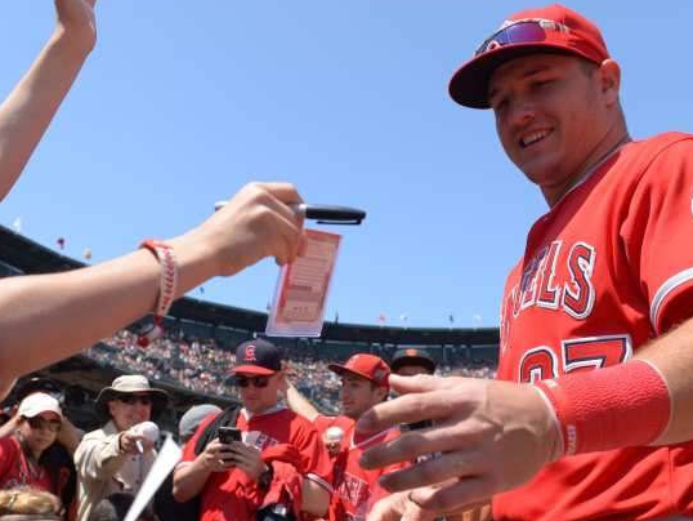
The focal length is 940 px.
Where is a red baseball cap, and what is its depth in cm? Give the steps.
Location: (523, 43)
Edge pixels: (450, 81), (591, 21)
Size in pixels = √((591 − 450)² + (81 − 21)²) = 153 px
Actual size ≈ 21.9 cm
Depth = focal length × actual size / size in pixels = 940 × 21.9 / 153 = 134.5 cm
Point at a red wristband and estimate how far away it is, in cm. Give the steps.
Location: (609, 406)
Edge pixels: (554, 413), (669, 400)
Size in pixels = √((669 − 554)² + (413 − 400)²) = 116 px
Actual size ≈ 10.6 cm
Depth = focal length × actual size / size in pixels = 940 × 10.6 / 116 = 85.9 cm
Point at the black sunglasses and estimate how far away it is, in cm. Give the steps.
Location: (521, 34)
Edge pixels: (478, 45), (563, 23)
Size in pixels = √((563 − 478)² + (45 − 23)²) = 88 px
Actual size ≈ 12.5 cm
Depth = focal length × actual size / size in pixels = 940 × 12.5 / 88 = 133.5 cm
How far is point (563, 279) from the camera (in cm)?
119.5
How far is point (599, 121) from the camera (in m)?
1.326
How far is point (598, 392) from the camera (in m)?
0.859
